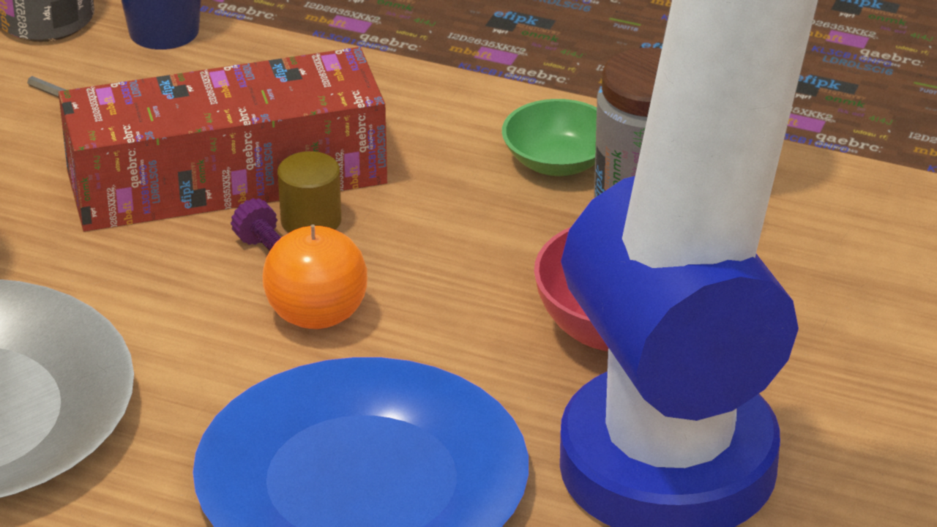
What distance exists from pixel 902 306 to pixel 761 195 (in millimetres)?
301

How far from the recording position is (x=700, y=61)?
1427mm

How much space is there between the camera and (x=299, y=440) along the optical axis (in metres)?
1.644

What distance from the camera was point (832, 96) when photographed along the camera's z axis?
3.610m

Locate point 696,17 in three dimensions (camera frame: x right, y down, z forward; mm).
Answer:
(118, -127, 1420)

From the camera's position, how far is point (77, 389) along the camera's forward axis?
1676mm

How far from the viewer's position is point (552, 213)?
1.832m

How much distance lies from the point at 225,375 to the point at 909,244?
458 mm

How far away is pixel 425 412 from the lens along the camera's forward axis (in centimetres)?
165.9

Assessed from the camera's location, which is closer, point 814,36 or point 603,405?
point 603,405

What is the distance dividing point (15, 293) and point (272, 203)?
0.197m

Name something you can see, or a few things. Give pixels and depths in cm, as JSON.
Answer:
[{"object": "bowl", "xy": [553, 135], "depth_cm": 189.4}, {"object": "plate", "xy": [361, 450], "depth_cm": 163.7}]

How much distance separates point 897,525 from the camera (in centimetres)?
159.1

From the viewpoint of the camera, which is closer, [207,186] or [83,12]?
[207,186]

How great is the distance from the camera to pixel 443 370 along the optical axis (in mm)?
1679

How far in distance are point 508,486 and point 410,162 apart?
1.146 ft

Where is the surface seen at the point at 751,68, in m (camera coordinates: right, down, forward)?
(0.146, -0.101, 1.423)

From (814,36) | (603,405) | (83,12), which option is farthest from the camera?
(814,36)
